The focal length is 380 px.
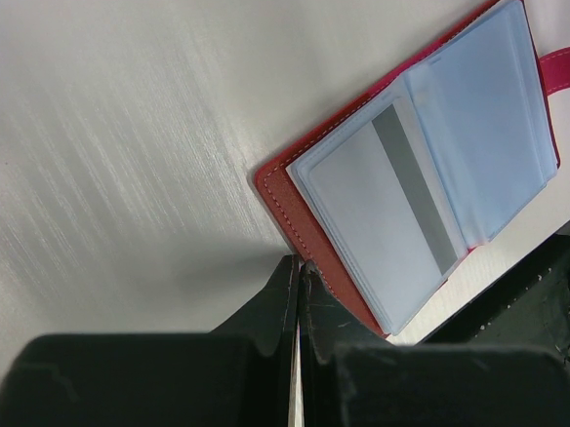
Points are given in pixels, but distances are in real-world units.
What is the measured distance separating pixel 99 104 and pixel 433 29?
137mm

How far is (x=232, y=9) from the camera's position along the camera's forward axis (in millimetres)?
125

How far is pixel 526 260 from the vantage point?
23.6cm

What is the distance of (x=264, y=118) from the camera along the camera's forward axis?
0.14 meters

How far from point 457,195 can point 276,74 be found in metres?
0.10

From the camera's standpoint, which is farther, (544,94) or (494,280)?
(494,280)

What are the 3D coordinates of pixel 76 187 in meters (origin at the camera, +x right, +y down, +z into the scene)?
(-0.062, -0.008, 0.115)

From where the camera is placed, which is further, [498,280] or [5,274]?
[498,280]

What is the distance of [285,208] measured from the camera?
14.4 cm

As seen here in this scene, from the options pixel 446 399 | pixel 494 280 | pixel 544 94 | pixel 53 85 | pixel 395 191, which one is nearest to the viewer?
pixel 446 399

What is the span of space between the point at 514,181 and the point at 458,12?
0.295ft

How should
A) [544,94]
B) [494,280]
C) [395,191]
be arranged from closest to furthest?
1. [395,191]
2. [544,94]
3. [494,280]

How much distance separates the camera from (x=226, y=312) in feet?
0.47

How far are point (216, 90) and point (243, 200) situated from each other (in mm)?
39

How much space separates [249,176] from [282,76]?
3.8 cm

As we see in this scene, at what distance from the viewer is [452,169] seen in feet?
0.58

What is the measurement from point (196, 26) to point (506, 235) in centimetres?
19.4

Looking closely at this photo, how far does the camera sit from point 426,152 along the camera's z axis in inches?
6.59

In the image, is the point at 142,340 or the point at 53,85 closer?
the point at 142,340

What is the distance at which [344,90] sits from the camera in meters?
0.15

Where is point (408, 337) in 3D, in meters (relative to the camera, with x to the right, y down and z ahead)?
(0.064, 0.064, 0.193)

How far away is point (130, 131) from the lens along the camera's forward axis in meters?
0.12

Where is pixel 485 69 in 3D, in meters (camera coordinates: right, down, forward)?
(0.094, -0.067, 0.175)
